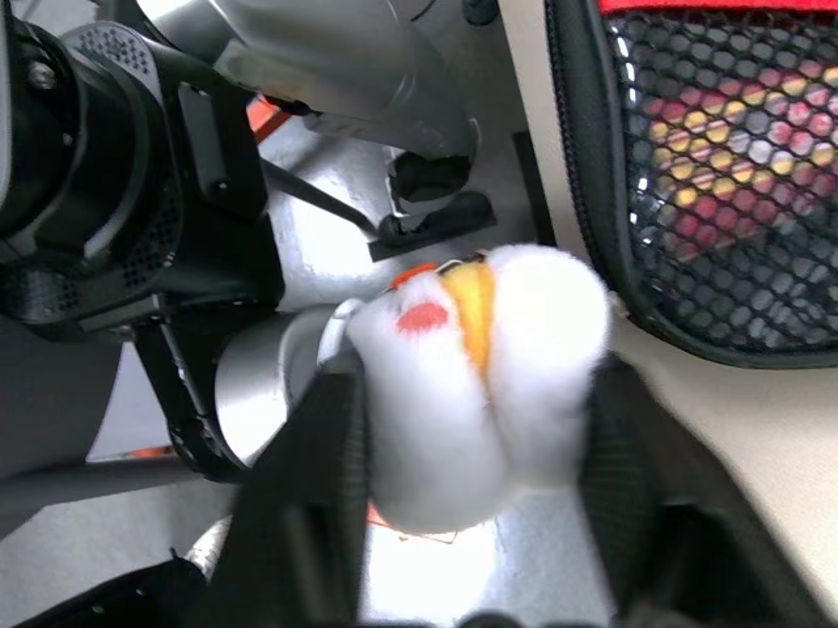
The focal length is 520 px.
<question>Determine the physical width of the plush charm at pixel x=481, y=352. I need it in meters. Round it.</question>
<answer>about 0.04 meters</answer>
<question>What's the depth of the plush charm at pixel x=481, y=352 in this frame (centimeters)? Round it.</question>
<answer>about 8 centimeters</answer>
